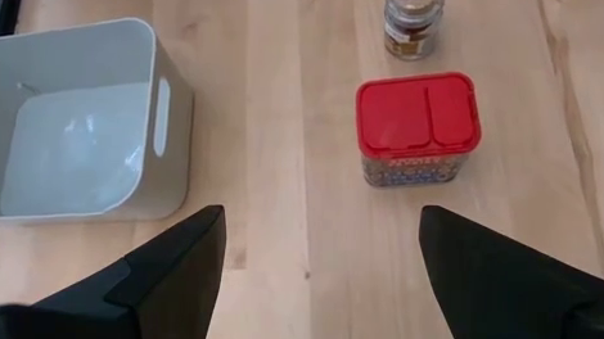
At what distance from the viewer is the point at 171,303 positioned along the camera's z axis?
0.07 metres

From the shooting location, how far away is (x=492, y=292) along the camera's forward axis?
0.258ft

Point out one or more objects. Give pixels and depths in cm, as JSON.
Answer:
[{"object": "red box", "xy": [417, 126], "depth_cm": 23.0}]

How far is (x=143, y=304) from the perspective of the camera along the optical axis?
0.06 meters

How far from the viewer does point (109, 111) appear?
14.22 inches

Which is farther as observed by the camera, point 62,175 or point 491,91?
point 62,175

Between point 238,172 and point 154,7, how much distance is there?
19.1cm

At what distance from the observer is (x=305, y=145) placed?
32.4 centimetres

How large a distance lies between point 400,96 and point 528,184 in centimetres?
12.3

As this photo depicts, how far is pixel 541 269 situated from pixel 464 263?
0.02 metres

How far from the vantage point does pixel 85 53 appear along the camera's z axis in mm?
320

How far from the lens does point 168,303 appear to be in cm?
6.8

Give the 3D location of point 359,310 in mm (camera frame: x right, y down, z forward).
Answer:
(38, 95, 286)

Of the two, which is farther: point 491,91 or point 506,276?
point 491,91

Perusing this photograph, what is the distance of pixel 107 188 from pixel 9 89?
0.435 feet

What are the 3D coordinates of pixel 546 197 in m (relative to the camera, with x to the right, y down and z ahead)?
(0.164, 0.018, 0.284)

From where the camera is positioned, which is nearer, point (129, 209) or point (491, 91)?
point (129, 209)

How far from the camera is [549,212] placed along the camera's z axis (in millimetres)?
282
